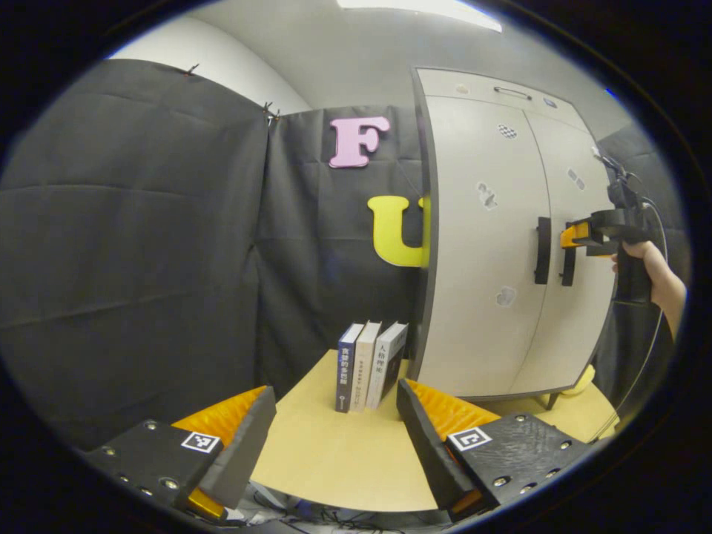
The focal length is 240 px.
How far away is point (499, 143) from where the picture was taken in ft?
1.28

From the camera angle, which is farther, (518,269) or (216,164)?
(216,164)

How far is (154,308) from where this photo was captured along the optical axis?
55.3 cm

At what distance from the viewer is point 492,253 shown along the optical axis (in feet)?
1.43

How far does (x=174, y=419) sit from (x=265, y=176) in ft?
4.31

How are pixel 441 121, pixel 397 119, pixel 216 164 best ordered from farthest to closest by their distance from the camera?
pixel 397 119, pixel 216 164, pixel 441 121

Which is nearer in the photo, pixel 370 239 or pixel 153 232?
pixel 153 232

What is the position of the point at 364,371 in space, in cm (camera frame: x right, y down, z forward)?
(2.9, 32.2, 59.1)

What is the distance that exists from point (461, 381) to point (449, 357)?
0.303ft

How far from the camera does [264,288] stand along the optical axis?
3.418 ft

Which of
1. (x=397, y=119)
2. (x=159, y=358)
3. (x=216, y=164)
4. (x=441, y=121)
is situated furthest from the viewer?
(x=397, y=119)

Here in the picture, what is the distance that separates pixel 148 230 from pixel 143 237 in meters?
0.03

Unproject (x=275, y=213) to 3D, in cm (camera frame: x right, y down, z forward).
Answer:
(-36.8, -28.4, 102.4)

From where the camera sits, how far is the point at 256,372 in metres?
1.03

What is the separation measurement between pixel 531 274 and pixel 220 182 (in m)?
1.08

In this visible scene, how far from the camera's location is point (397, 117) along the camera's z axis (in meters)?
0.99

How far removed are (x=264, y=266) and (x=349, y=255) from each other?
1.312 ft

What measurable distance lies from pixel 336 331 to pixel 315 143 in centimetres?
106.6

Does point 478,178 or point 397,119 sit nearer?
point 478,178

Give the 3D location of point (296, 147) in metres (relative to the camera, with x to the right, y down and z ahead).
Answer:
(-0.291, -0.700, 1.044)

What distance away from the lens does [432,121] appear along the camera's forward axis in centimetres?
42.3

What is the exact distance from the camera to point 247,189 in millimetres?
936

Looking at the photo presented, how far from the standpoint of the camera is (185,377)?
24.45 inches
